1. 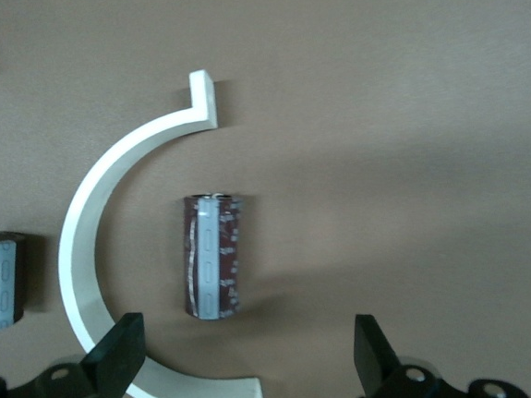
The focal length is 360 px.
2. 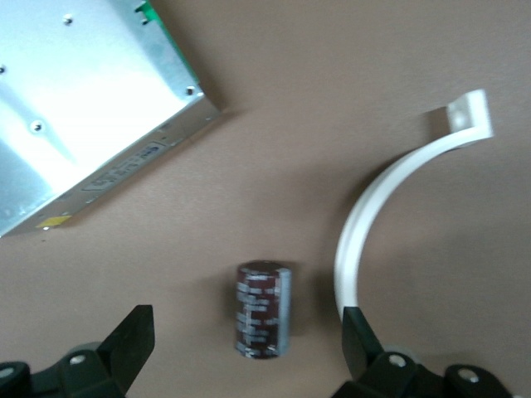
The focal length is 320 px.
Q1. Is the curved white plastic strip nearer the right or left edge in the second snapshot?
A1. right

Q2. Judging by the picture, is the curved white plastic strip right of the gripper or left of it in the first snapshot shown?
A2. left

